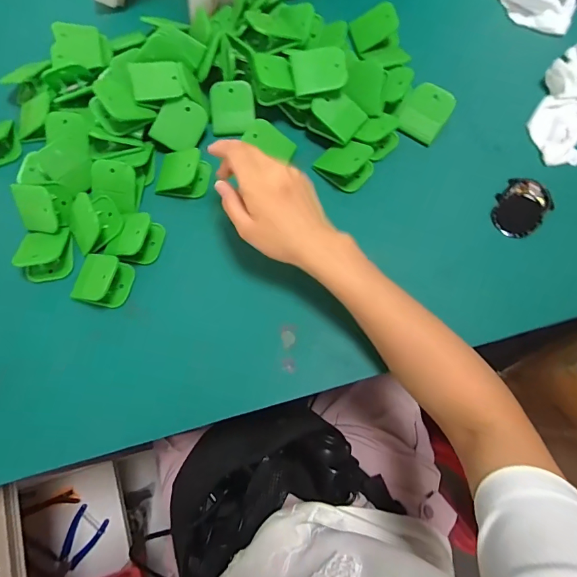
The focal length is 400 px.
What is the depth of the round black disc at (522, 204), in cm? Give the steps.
Endpoints: (540, 183), (499, 231)
Actual size ≈ 6.6 cm
Apparent size = √((540 − 499)² + (231 − 183)²) = 63 px
Distance from the camera = focal length × actual size ÷ apparent size = 400 × 6.6 ÷ 63 = 41.9 cm
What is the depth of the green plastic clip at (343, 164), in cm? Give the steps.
Endpoints: (370, 146), (336, 187)
Actual size ≈ 5.8 cm
Apparent size = √((370 − 336)² + (187 − 146)²) = 53 px
Distance from the camera = focal length × actual size ÷ apparent size = 400 × 5.8 ÷ 53 = 43.8 cm
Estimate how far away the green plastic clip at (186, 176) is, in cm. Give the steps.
Endpoints: (159, 173), (211, 173)
Actual size ≈ 5.6 cm
Apparent size = 211 − 159 = 52 px
Distance from the camera = focal length × actual size ÷ apparent size = 400 × 5.6 ÷ 52 = 43.1 cm
